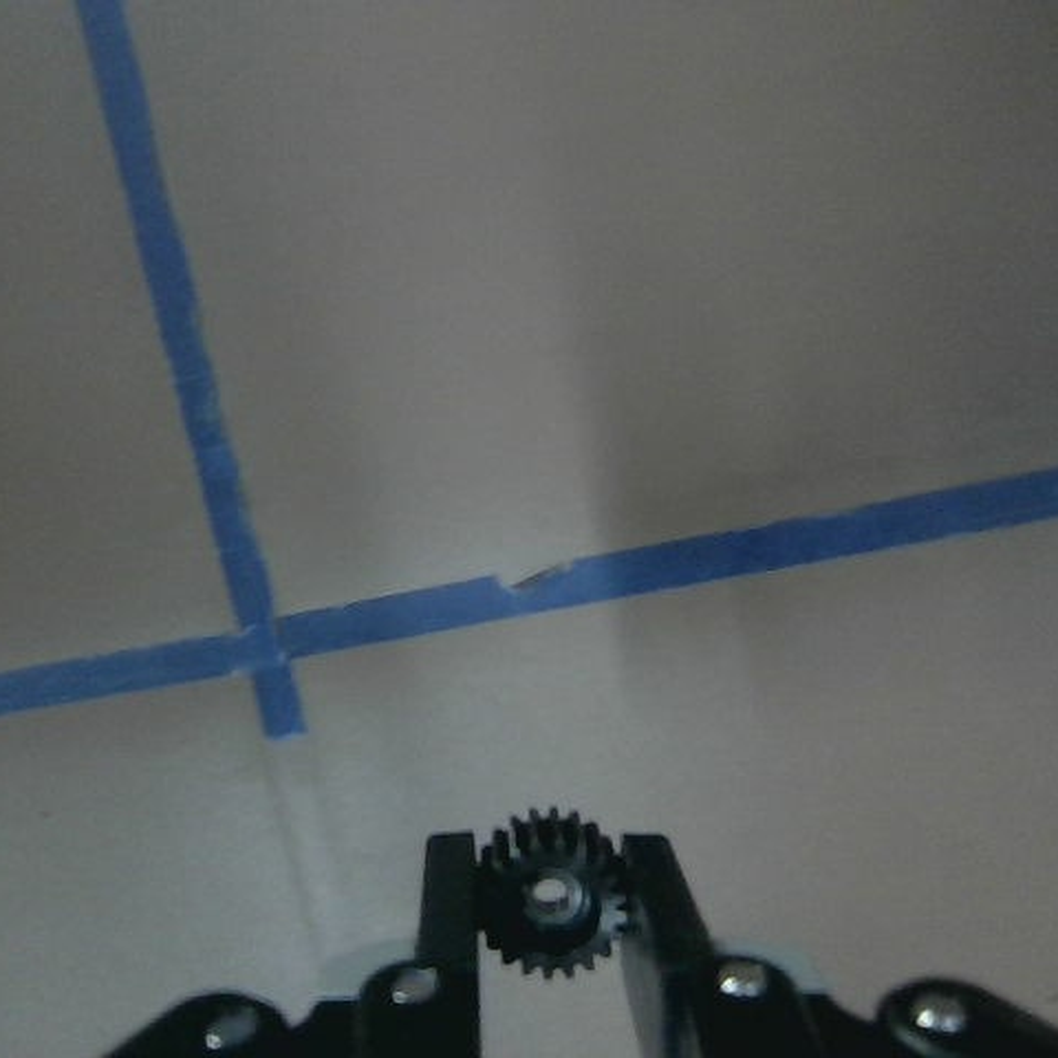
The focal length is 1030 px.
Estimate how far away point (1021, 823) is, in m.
0.214
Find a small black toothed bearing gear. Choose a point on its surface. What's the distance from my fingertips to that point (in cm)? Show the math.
Where the fingertips would meet: pixel (547, 898), depth ≈ 16.0 cm
Small black toothed bearing gear: pixel (552, 898), depth ≈ 15.0 cm
Forward = object depth − fingertip depth = 15.0 − 16.0 = -1.0 cm
Right of the fingertips ≈ 0.0 cm
Down from the fingertips ≈ -0.4 cm
Distance = √(forward² + right² + down²) = √((-1.0)² + 0.0² + (-0.4)²) = 1.1 cm
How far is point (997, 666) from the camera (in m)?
0.210
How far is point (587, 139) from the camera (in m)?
0.203
